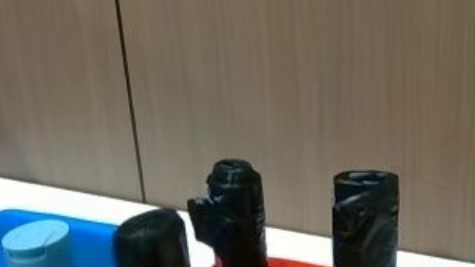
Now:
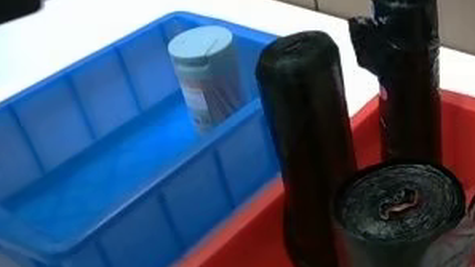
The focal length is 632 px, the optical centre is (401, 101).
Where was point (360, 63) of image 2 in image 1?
[198, 237]
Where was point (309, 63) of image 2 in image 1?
[160, 234]
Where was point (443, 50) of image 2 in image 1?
[267, 226]
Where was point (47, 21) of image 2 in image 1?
out of view
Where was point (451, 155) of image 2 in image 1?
out of view
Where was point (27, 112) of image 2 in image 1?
out of view
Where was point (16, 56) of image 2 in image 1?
out of view
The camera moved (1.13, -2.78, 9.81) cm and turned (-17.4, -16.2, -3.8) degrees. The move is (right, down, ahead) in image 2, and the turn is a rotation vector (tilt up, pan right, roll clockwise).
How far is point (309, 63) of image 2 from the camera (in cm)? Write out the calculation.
Same point in image 1: (160, 234)
Lens distortion: small
With the camera's turn undone = (160, 234) rotated by (17.4, 16.2, 3.8) degrees = (351, 27)
Disparity in x = 351 − 309 = 42 px
Pixels from centre = 351 − 401 = -50 px
Depth = (focal length × move right − pixels from centre × move ahead) ÷ disparity = (632 × 1.13 − (-50) × 9.81) ÷ 42 = (714.16 − (-490.5)) ÷ 42 = 1204.66 ÷ 42 = 28.7 cm
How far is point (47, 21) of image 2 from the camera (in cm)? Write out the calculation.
Same point in image 1: out of view, so can't triangulate
Depth ≈ 71.8 cm
